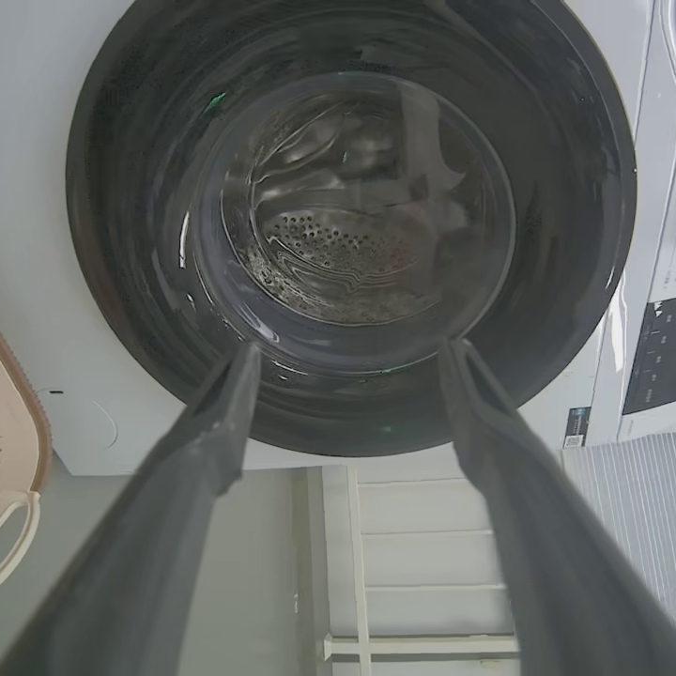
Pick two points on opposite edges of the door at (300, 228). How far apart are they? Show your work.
Actual size ≈ 48.1 cm
Edges: (70, 228), (620, 228)
Size in pixels = 620 - 70 = 550 px
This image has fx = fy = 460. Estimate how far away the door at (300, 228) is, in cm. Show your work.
Depth = focal length · actual size / size in pixels = 460 · 48.1 / 550 = 40.2 cm
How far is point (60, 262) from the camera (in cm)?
46.4
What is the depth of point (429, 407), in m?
0.51
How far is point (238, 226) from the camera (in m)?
0.49
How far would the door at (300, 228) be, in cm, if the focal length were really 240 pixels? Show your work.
Depth = focal length · actual size / size in pixels = 240 · 48.1 / 550 = 21.0 cm
